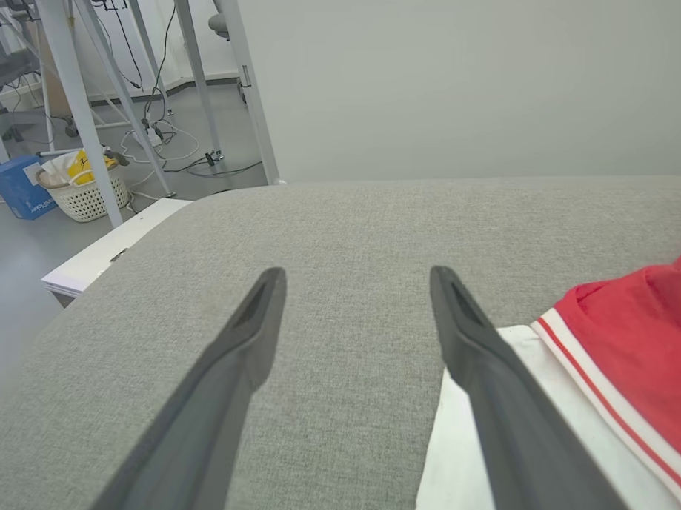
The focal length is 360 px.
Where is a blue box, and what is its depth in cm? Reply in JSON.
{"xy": [29, 200], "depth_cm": 129.8}
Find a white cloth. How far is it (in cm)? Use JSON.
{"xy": [453, 497], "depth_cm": 15.3}
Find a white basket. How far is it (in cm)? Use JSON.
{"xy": [78, 198], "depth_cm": 119.9}
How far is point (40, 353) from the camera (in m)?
0.27
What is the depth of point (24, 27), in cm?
186.3
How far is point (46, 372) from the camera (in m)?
0.25
